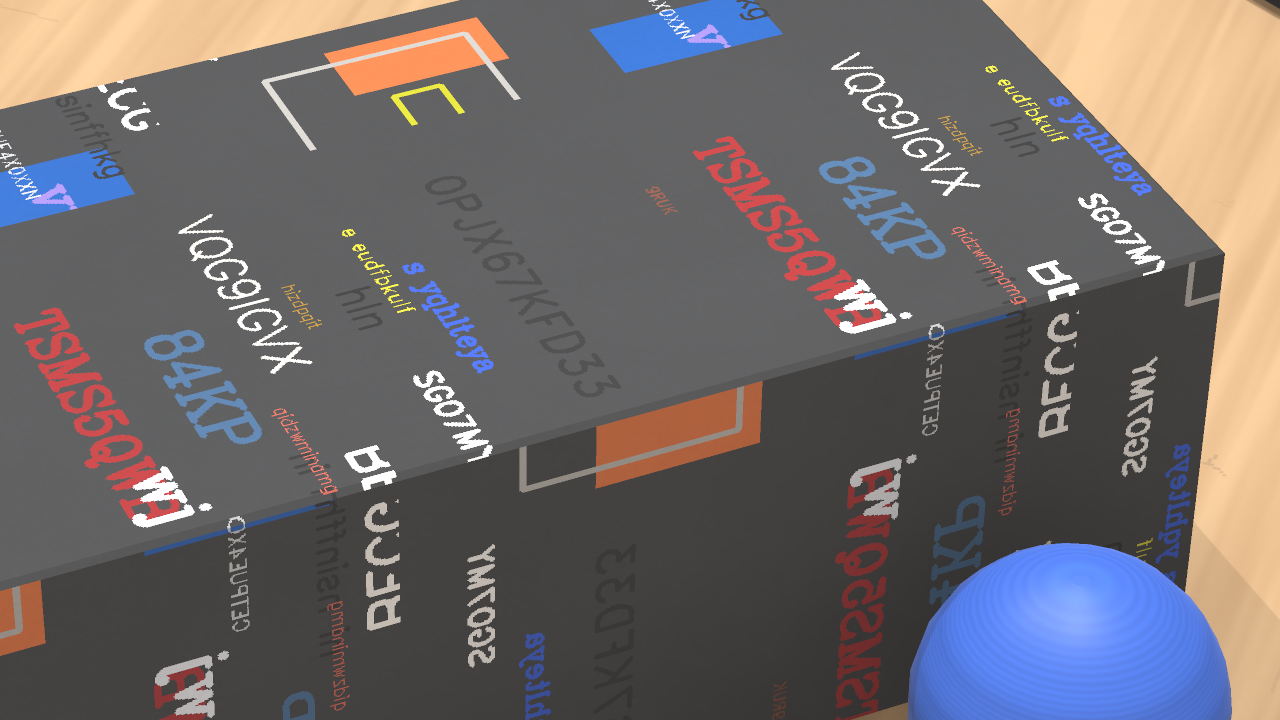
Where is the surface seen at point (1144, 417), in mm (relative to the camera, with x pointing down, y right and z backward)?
(8, 69, -633)

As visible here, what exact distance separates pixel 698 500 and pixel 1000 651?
0.044 m

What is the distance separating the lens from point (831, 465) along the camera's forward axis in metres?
0.612

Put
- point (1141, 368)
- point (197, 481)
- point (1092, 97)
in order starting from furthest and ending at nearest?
point (1092, 97) > point (1141, 368) > point (197, 481)

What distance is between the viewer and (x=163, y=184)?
2.061ft

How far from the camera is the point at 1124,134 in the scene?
2.489 feet

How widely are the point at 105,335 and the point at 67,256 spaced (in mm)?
18

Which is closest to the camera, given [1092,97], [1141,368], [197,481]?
[197,481]

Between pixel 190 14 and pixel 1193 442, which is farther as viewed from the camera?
pixel 190 14

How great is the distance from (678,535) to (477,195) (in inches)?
2.23

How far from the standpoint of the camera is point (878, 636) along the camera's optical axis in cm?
63.5

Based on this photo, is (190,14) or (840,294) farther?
(190,14)

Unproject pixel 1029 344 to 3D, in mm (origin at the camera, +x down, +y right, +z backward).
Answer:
(-2, 52, -615)

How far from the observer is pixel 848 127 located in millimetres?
642

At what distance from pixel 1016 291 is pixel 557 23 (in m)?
0.088

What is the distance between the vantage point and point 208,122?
0.640 meters

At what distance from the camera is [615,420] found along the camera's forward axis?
590mm

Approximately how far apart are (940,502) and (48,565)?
0.128 meters

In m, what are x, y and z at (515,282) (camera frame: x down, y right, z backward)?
(-0.010, -0.016, -0.612)

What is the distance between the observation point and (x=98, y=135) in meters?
0.637

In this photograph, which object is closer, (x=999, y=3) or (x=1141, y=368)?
(x=1141, y=368)

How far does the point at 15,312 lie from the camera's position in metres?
0.605
